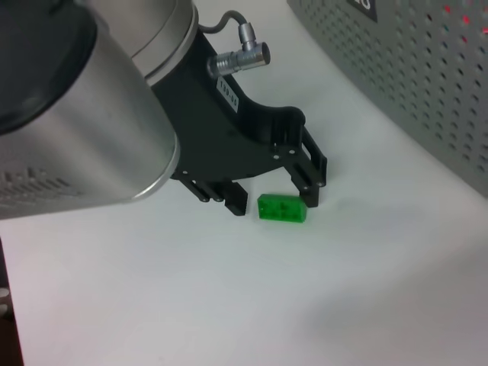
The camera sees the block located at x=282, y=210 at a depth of 12 inches.
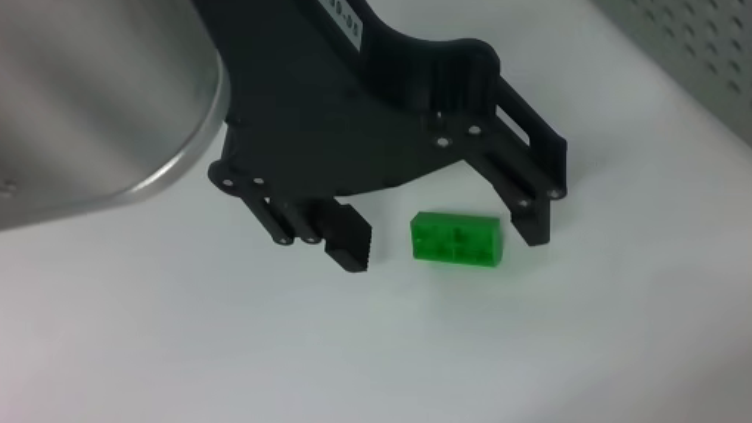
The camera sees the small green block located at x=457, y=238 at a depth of 13 inches.
